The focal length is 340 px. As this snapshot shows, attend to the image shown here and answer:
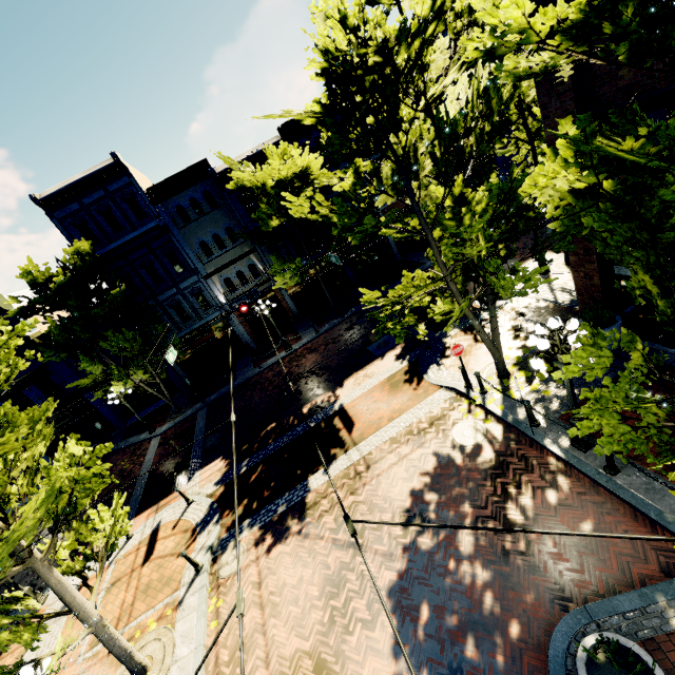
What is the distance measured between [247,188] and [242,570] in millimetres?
17749

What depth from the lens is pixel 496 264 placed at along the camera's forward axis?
758cm

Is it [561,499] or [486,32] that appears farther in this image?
[561,499]

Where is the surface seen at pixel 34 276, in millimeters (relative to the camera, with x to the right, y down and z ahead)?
(-14951, -2990, 16641)

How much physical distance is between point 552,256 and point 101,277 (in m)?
22.9

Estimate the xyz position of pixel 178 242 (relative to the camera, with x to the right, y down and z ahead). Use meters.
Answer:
(-10.32, -6.20, 21.94)

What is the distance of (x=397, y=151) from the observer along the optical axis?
334 inches

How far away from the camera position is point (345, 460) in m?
11.5

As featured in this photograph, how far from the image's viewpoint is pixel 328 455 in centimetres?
1215

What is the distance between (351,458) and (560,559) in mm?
6231

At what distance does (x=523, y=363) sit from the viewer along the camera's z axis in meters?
11.2

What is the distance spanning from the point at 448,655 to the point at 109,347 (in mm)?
20579

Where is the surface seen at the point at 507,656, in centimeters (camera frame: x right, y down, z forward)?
(296, 554, 586)

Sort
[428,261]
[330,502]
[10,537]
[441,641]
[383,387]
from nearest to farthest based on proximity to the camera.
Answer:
[10,537]
[441,641]
[330,502]
[383,387]
[428,261]

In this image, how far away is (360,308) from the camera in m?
22.1

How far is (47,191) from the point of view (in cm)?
1931

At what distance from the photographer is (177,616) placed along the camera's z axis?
30.7 feet

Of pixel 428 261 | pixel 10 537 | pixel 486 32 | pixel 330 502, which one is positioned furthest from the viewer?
pixel 428 261

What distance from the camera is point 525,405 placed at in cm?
892

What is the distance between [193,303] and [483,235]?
21.1 meters

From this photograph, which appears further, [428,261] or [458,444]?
[428,261]

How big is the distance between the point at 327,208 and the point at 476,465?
310 inches

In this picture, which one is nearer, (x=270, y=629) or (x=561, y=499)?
(x=561, y=499)
